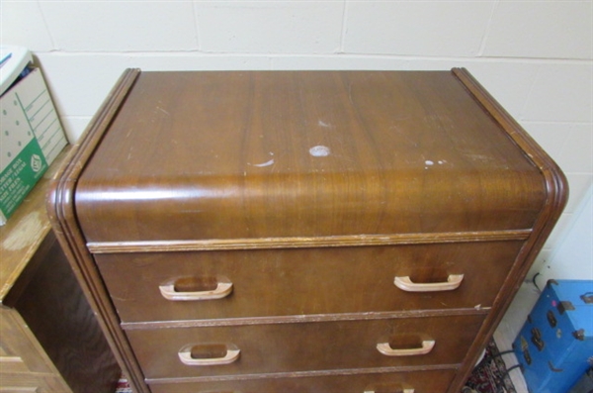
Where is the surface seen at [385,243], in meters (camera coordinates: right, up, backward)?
(0.14, -0.07, -0.61)

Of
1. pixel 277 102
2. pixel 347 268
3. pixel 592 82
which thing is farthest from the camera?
pixel 592 82

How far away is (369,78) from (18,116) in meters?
0.78

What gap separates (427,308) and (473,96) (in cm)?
43

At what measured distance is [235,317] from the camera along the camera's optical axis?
708 millimetres

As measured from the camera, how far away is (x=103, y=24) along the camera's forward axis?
946 millimetres

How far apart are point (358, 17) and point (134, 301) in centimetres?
80

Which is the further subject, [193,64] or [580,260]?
[580,260]

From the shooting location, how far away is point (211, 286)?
26.1 inches

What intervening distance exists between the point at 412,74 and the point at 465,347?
0.59m

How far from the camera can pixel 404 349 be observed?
79 cm

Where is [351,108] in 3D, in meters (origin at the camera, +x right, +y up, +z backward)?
(0.10, 0.17, -0.76)

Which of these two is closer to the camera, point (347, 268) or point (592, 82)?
point (347, 268)

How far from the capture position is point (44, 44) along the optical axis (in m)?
0.96

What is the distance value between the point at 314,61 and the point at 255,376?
2.49 ft

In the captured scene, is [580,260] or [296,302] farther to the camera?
[580,260]

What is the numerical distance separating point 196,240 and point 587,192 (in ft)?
4.42

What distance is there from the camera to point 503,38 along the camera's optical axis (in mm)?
1019

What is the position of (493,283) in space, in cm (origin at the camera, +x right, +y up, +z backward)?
(34, -15, -70)

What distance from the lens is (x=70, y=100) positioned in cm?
105

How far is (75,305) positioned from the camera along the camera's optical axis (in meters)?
0.99

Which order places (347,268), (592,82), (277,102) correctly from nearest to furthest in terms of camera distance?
(347,268) < (277,102) < (592,82)

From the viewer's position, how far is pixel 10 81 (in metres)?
0.87
